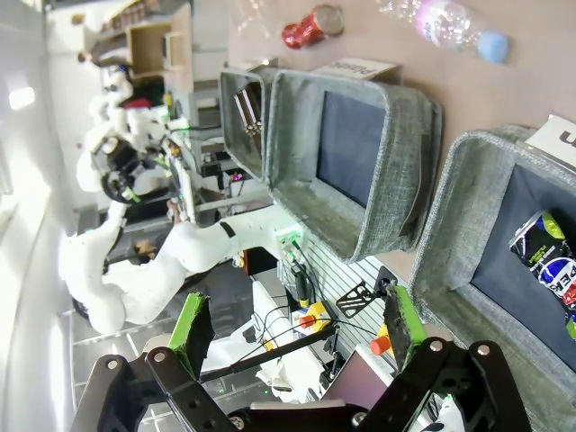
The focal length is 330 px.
Give me the depth of the spot at pixel (265, 31).
Answer: around 0.671 meters
does the spot at pixel (229, 39) sit closer to the lens than the spot at pixel (62, 150) does
Answer: yes
Can you tell how far the spot at pixel (449, 91) is from the camera?
Answer: around 0.331 meters
Along the viewing direction, how far away is the spot at pixel (99, 345)?
Answer: around 3.018 meters
How far off is the spot at pixel (13, 266) from whoever took this picture?
Answer: around 1.988 meters
what depth is the spot at pixel (417, 293) at
Answer: around 0.366 meters
